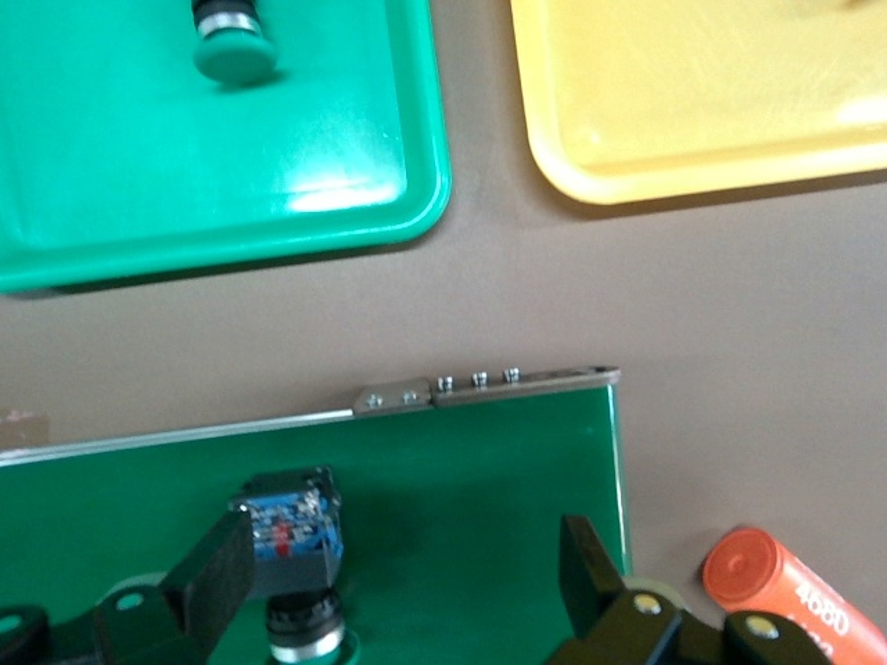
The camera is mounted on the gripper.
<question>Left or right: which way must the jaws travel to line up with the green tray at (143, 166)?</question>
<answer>Left</answer>
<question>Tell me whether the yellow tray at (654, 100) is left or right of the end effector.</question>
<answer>Right</answer>
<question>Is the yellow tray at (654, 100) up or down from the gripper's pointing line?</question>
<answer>Up</answer>
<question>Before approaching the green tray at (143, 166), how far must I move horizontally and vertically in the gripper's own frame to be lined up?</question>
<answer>14.6 cm to the left; 13.3 cm up</answer>
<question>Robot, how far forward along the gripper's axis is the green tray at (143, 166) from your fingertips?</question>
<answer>Approx. 13.1 cm</answer>
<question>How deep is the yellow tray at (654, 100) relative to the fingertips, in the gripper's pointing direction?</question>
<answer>Approx. 13.8 cm</answer>
